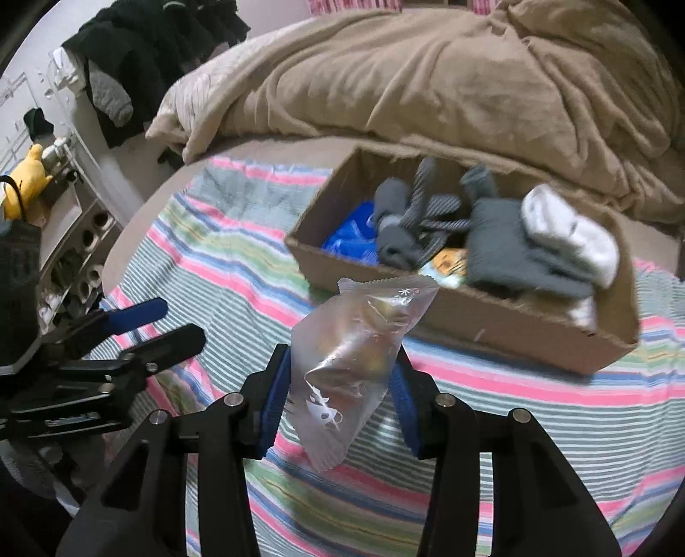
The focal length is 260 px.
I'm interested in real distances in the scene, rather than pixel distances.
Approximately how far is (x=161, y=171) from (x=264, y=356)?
1788mm

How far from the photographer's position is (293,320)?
0.707 ft

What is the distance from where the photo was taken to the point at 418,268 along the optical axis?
0.18 meters

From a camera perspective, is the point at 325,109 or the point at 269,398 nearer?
the point at 269,398

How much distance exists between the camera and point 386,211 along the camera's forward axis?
0.632 ft

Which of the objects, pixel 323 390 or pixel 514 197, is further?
pixel 514 197

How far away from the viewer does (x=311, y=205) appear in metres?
0.19

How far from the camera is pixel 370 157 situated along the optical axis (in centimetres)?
22.4

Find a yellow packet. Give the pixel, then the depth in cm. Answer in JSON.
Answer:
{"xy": [448, 262], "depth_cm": 18.0}

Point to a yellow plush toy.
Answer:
(28,180)

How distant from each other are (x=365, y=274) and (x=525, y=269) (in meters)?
0.11

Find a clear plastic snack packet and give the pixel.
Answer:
(359, 347)

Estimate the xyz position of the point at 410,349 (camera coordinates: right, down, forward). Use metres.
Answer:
(0.052, 0.050, 0.181)

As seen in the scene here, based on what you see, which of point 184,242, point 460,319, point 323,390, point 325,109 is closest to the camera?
point 323,390

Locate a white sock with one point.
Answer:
(569, 236)

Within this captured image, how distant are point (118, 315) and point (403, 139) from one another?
17.11 inches

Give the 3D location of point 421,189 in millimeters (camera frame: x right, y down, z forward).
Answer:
(52, -58, 154)

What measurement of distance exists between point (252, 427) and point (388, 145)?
42.8 centimetres

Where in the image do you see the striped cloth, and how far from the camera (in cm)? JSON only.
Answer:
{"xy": [205, 256], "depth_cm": 29.3}

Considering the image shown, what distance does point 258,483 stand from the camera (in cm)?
15.9

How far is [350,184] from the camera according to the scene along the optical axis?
0.23m

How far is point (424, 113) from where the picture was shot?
31.9cm

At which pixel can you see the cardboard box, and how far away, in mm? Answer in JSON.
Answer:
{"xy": [492, 317], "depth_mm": 128}
